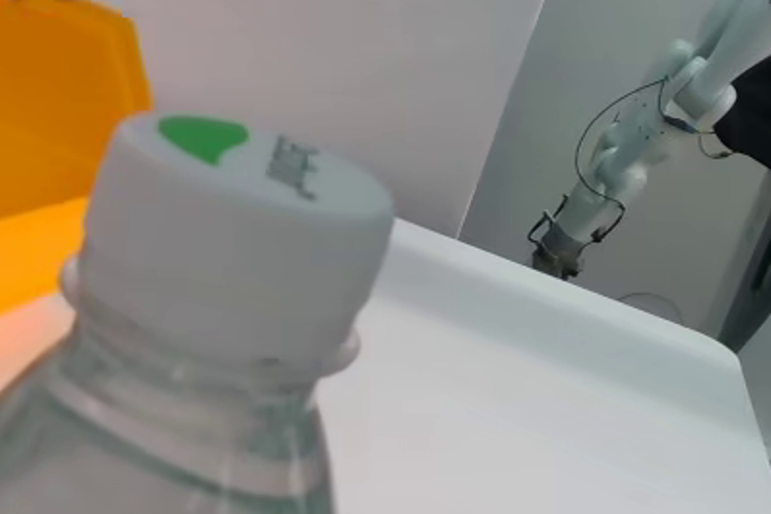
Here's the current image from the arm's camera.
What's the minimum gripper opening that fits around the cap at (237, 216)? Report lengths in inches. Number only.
1.2
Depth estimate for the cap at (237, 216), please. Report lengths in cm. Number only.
11.9
